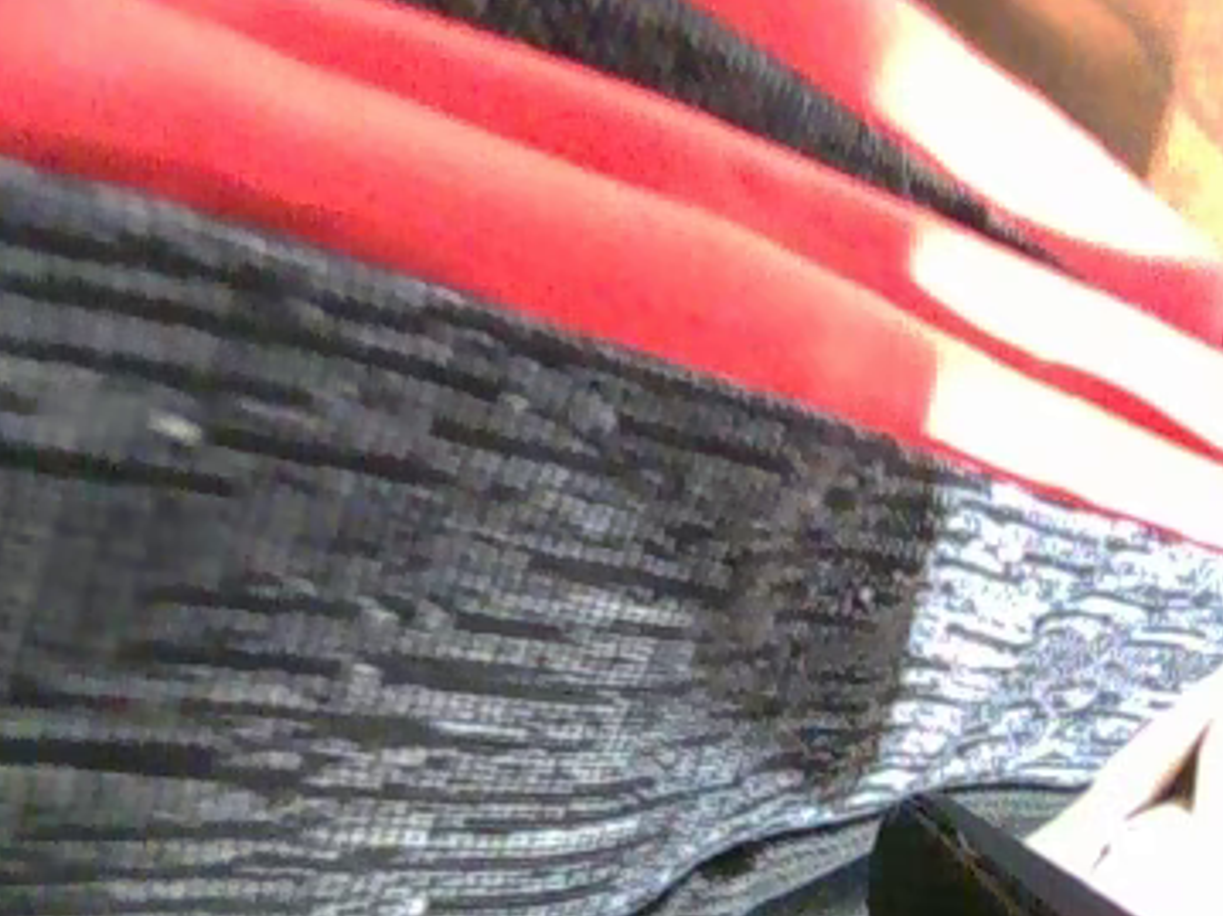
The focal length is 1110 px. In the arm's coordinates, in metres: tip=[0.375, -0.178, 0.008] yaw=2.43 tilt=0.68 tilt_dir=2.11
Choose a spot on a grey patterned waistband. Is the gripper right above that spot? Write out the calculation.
Grey patterned waistband: at (257, 607)
Spot straight below the gripper: (471, 852)
Error right in the picture ≈ -0.014 m
Error up in the picture ≈ 0.037 m
Picture right, in the arm's axes = (cos(yaw), sin(yaw)) = (cos(2.43), sin(2.43)) = (-0.757, 0.653)
Picture up, in the arm's axes = (-sin(yaw), cos(yaw)) = (-0.653, -0.757)
Move = error right × picture right + error up × picture up = -0.014 × (-0.757, 0.653) + 0.037 × (-0.653, -0.757) = (-0.014, -0.037) m
Goal = tip + move = (0.375, -0.178) + (-0.014, -0.037) = (0.361, -0.215) m
Length of the move = √((-0.014)² + (-0.037)²) = 0.040 m
Lined up (within 0.02 m)? 0.040 ≥ 0.02, so no
